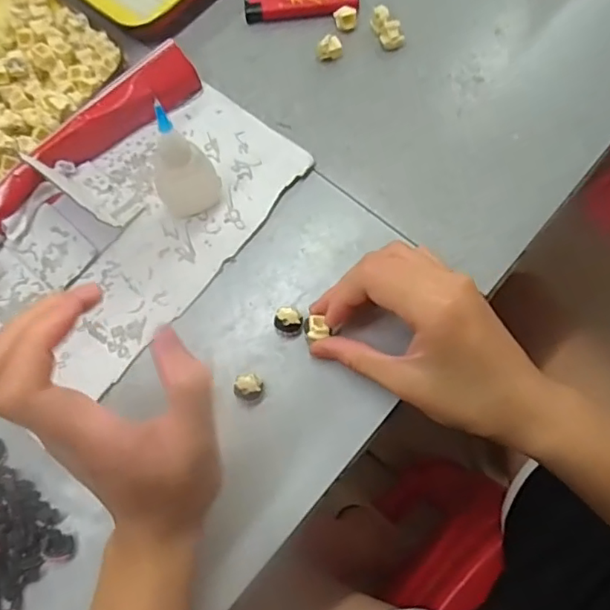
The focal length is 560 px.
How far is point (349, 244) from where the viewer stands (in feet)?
1.166

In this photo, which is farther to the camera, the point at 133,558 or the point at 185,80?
the point at 185,80

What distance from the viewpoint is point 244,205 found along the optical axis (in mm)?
359

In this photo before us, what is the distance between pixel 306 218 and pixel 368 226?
40 mm

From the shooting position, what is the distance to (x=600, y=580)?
405 millimetres

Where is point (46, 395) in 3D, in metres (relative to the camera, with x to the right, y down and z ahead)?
(-0.093, 0.033, 0.200)

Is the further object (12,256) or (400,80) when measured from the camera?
(400,80)

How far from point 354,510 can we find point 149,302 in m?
0.544

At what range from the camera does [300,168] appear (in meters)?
0.364

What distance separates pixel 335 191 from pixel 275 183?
0.039 metres

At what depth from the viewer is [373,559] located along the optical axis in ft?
2.433

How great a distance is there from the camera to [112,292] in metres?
0.344

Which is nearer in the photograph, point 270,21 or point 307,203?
point 307,203

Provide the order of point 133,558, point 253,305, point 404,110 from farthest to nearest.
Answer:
point 404,110, point 253,305, point 133,558

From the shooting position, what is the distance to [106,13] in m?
0.385

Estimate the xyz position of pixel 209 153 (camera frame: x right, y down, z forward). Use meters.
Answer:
(-0.062, -0.099, 0.370)

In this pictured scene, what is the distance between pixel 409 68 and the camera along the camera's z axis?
38.9 centimetres

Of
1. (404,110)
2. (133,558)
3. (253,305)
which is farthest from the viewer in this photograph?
(404,110)

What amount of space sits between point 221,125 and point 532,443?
0.271 m

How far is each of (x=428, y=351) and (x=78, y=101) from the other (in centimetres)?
27.1

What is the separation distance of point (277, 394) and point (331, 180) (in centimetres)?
14.1

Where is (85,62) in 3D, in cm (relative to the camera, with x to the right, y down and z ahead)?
(-14.6, -16.1, 37.5)

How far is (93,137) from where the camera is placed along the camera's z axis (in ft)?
1.182
